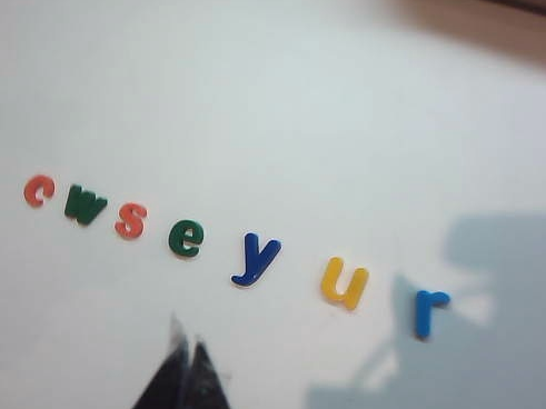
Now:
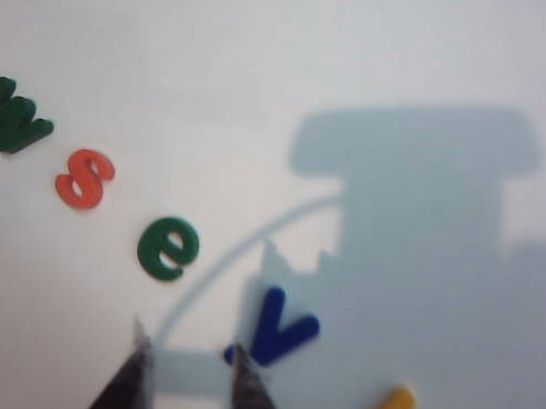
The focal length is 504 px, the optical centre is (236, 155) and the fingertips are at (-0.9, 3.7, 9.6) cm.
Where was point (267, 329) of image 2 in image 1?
[250, 257]
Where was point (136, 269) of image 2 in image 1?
[170, 258]
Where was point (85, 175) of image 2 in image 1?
[130, 218]
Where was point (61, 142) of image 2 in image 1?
[114, 207]
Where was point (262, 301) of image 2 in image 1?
[245, 245]
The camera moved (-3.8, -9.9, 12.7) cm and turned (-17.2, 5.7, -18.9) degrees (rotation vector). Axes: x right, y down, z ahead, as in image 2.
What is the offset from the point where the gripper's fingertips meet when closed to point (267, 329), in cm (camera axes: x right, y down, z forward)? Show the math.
In image 1: (250, 257)
Lens distortion: small
With the camera's turn undone = (250, 257) rotated by (17.2, -5.7, 18.9) degrees = (192, 98)
Disparity in y = 98 - 329 = -231 px
Pixels from centre = 98 - 155 = -57 px
Depth = (focal length * move down - pixels from centre * move ahead) / disparity = (504 * (-9.9) - (-57) * 12.7) / (-231) = (-4989.6 - (-723.9)) / (-231) = -4265.7 / (-231) = 18.5 cm
Right of the camera = (x - centre x) * depth / focal length = (267 - 236) * 18.5 / 504 = 1.1 cm
Down from the camera = (y - centre y) * depth / focal length = (329 - 155) * 18.5 / 504 = 6.4 cm
Offset = (right, down, depth) - fingertips = (1.1, 6.4, 18.5) - (-0.9, 3.7, 9.6) = (2.0, 2.7, 8.9) cm
If I closed now, would that point be between the fingertips? no
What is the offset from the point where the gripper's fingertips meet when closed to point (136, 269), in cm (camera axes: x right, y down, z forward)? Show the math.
In image 1: (170, 258)
Lens distortion: small
With the camera's turn undone = (170, 258) rotated by (17.2, -5.7, 18.9) degrees = (114, 73)
Disparity in y = 73 - 269 = -196 px
Pixels from centre = 73 - 155 = -82 px
Depth = (focal length * move down - pixels from centre * move ahead) / disparity = (504 * (-9.9) - (-82) * 12.7) / (-196) = (-4989.6 - (-1041.4)) / (-196) = -3948.2 / (-196) = 20.1 cm
Right of the camera = (x - centre x) * depth / focal length = (136 - 236) * 20.1 / 504 = -4.0 cm
Down from the camera = (y - centre y) * depth / focal length = (269 - 155) * 20.1 / 504 = 4.5 cm
Offset = (right, down, depth) - fingertips = (-4.0, 4.5, 20.1) - (-0.9, 3.7, 9.6) = (-3.1, 0.8, 10.5) cm
If I closed now, would that point be between the fingertips? no
